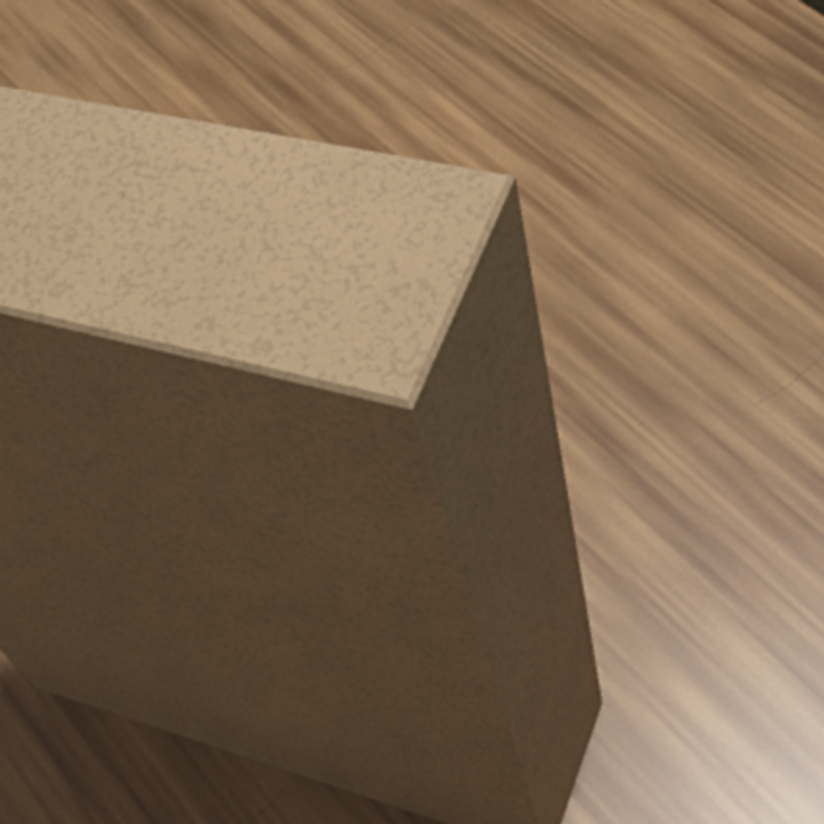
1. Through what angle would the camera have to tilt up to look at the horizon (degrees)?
55
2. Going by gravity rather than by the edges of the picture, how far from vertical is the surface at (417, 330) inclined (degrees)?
90
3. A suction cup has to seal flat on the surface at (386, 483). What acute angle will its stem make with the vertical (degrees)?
90
